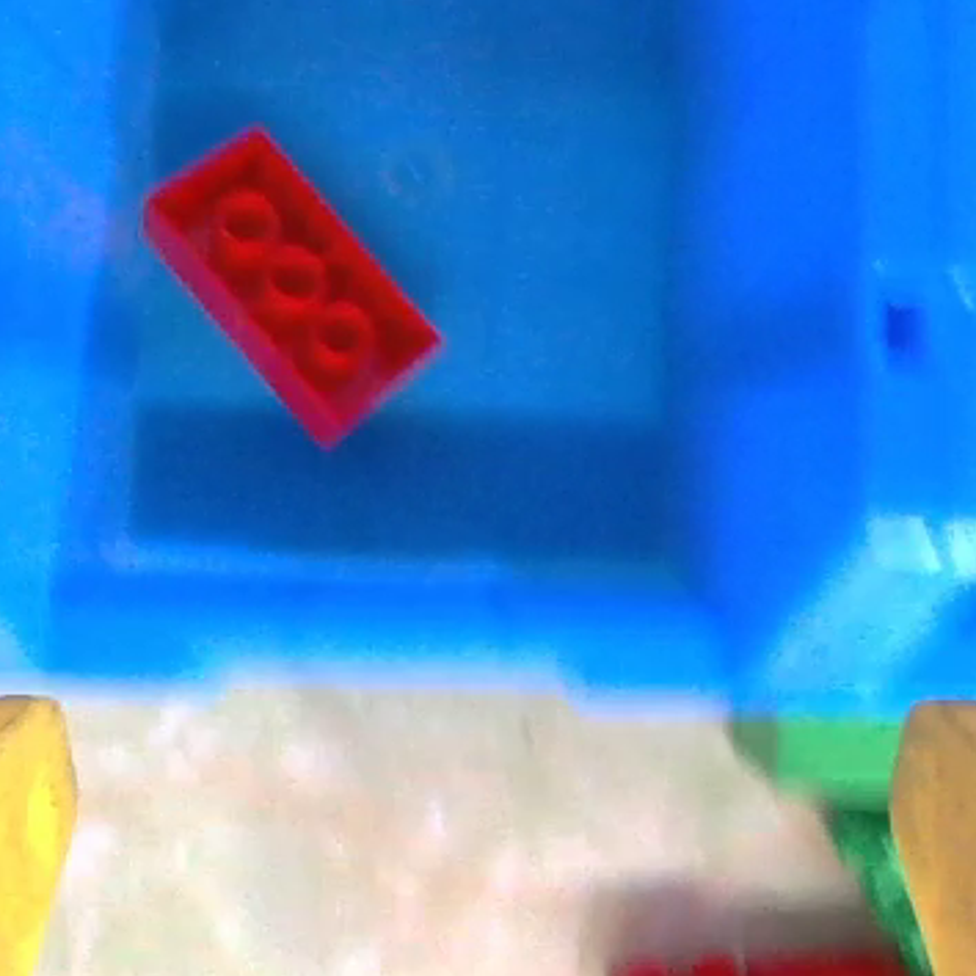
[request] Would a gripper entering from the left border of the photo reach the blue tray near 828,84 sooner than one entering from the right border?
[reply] no
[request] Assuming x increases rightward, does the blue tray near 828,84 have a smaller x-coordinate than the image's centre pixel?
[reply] no
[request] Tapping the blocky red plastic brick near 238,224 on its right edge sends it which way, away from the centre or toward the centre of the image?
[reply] away from the centre
